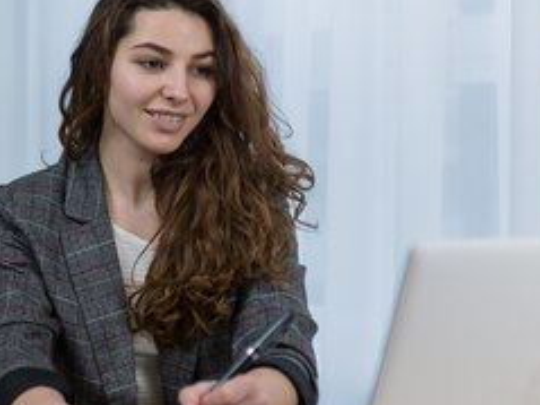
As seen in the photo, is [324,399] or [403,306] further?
[324,399]

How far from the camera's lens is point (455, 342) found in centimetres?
118

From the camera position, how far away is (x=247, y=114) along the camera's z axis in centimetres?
201

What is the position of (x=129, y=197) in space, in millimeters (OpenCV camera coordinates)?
(-199, -6, 2008)

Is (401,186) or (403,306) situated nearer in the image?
(403,306)

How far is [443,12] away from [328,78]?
34 centimetres

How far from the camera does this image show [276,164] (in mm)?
2058

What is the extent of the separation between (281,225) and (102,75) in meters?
0.33

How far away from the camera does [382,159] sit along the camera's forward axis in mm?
2517

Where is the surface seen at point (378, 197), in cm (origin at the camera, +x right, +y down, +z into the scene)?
(19, -1, 253)

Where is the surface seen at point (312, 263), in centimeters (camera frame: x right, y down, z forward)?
(8, 12, 275)

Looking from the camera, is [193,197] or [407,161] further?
[407,161]

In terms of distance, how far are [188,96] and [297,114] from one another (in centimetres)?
81

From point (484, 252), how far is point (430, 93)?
1.25 meters

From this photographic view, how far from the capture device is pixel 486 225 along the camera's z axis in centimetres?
235

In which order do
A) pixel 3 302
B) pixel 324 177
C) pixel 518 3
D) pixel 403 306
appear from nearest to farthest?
1. pixel 403 306
2. pixel 3 302
3. pixel 518 3
4. pixel 324 177

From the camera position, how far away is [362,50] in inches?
101

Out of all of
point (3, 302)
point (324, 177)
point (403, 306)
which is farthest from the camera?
point (324, 177)

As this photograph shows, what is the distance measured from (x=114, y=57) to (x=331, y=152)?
0.75 meters

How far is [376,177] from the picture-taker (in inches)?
99.7

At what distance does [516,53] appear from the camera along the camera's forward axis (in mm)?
2227

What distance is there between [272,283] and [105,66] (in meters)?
0.38

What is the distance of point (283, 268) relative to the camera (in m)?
1.98
